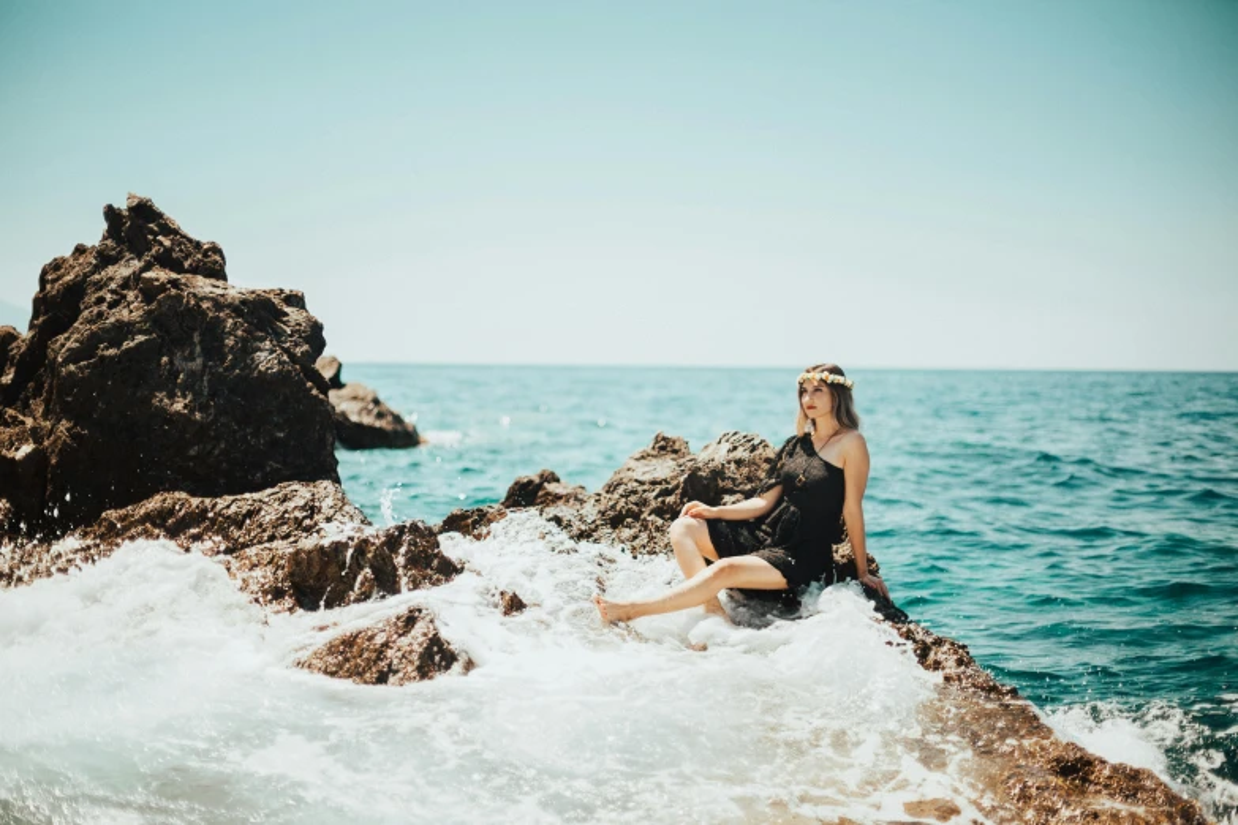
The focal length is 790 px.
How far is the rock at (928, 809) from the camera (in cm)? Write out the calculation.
Edge pixels: (904, 809), (960, 809)
Physical size ≈ 28.7 cm
Size in the image = 960 - 904 = 56 px
Depth = focal length * physical size / size in the image = 790 * 28.7 / 56 = 404.9 cm
